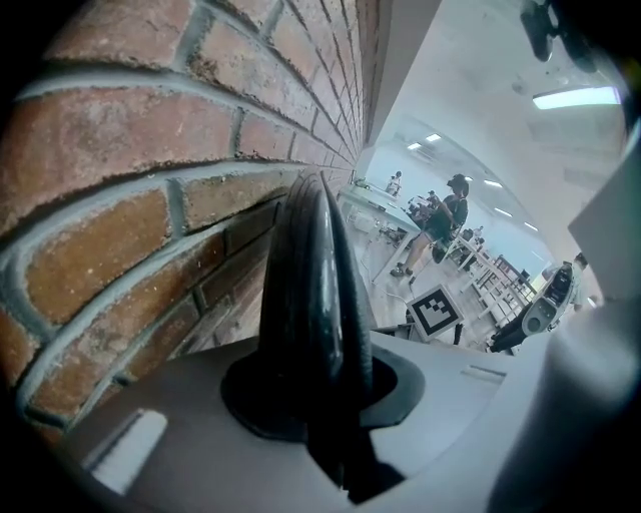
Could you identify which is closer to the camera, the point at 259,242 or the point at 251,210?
the point at 251,210

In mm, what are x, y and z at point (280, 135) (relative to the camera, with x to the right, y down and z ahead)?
(-54, -157, 166)

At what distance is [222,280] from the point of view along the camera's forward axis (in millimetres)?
185

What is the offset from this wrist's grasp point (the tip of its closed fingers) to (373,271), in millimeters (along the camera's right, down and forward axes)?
(659, 160, 1789)

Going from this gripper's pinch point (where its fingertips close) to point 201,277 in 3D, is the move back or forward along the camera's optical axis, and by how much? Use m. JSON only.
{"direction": "forward", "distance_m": 0.031}

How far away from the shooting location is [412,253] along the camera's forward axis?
6.102 ft

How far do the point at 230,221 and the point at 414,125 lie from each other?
16.973ft

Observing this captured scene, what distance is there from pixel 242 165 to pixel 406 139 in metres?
5.664

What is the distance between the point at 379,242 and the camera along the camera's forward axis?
2729mm

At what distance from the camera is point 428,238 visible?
1720 millimetres

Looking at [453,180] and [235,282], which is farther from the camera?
[453,180]

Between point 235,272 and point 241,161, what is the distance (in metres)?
0.156

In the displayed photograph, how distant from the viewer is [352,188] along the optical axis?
142.7 centimetres

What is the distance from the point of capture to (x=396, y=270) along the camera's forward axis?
2002 mm

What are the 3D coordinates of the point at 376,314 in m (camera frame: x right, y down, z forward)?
(0.509, 0.558, 1.319)

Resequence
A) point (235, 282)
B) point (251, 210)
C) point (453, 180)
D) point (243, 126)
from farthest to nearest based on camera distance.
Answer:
point (453, 180) → point (235, 282) → point (251, 210) → point (243, 126)

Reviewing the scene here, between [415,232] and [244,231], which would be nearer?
[244,231]

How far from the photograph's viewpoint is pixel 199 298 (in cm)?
14.8

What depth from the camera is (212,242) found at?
14.1 cm

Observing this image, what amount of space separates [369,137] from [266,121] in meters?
2.178

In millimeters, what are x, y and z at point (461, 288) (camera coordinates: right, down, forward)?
(3098, 745, 2622)

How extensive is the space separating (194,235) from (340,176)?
967 mm

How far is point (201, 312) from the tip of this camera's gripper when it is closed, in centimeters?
17.0

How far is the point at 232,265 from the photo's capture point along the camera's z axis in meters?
0.197

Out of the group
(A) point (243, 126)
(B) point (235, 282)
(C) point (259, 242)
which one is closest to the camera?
(A) point (243, 126)

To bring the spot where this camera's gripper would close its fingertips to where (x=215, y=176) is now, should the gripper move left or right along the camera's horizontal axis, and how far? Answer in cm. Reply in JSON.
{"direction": "left", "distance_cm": 10.1}

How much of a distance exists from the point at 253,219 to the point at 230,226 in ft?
0.155
